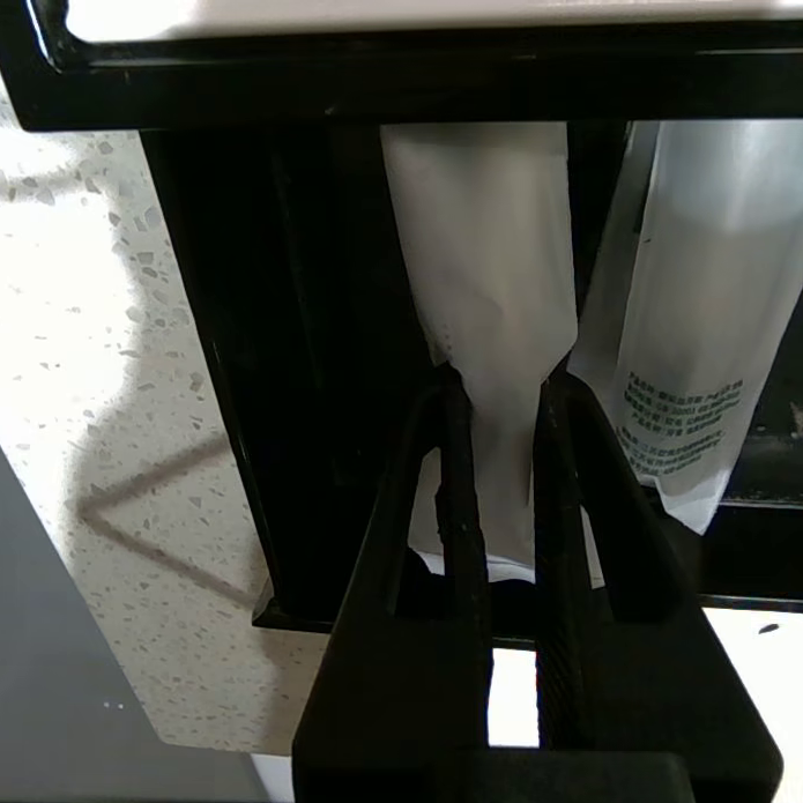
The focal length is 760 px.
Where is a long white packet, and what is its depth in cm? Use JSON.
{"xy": [746, 175], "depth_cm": 11.2}
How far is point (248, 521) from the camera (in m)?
0.234
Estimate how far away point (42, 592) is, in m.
1.317
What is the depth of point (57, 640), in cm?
135.8
